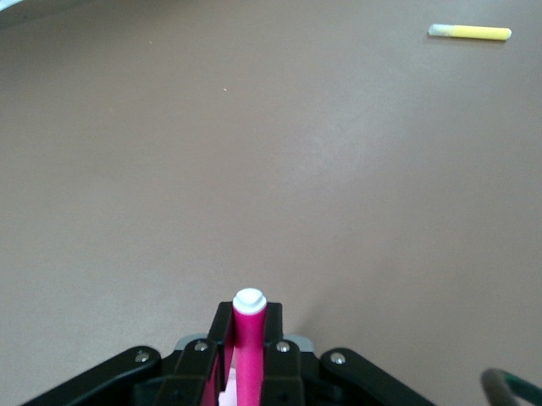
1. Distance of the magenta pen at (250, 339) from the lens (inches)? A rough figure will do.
about 6 inches
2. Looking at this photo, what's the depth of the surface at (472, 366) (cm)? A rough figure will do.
about 31 centimeters
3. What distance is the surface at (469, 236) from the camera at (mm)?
about 365 millimeters
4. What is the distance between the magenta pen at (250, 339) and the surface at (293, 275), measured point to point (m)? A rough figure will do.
about 0.19 meters
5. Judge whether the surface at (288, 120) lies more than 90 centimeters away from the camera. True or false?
false
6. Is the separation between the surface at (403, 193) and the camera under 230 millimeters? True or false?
false
